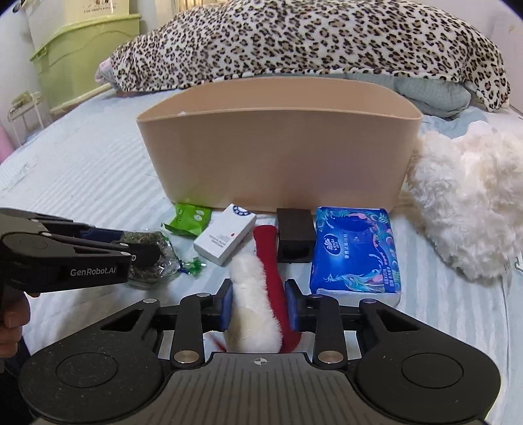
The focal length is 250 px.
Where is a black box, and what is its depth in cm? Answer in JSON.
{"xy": [294, 239], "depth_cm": 20.0}
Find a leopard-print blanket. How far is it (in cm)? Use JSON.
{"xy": [310, 42], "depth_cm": 50.7}
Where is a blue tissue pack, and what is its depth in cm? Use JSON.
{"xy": [356, 252], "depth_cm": 18.1}
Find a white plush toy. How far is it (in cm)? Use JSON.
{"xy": [464, 196], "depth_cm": 16.3}
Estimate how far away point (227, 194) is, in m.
0.249
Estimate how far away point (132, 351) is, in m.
0.055
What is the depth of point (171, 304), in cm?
19.4
